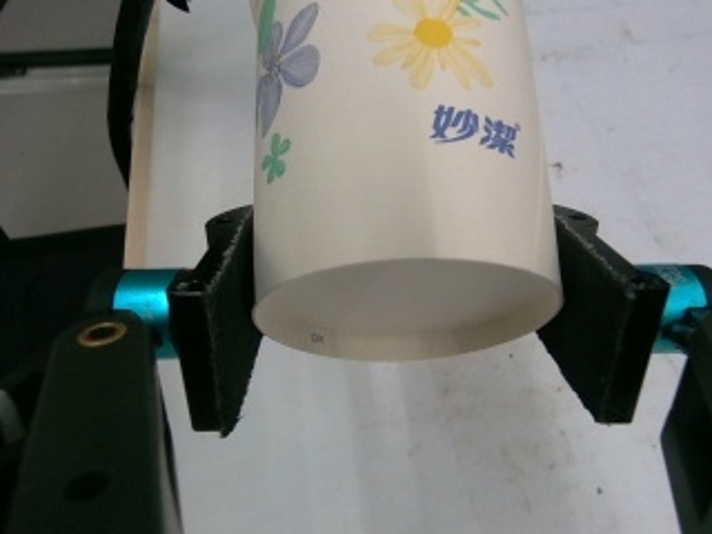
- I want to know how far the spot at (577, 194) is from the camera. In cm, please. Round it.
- 30 cm
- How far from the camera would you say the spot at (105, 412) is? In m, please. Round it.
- 0.06 m
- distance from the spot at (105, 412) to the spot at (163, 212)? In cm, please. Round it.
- 26 cm
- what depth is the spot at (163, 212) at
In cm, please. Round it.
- 29 cm
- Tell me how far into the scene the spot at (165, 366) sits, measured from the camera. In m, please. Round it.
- 0.24 m
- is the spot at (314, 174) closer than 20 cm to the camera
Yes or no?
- yes
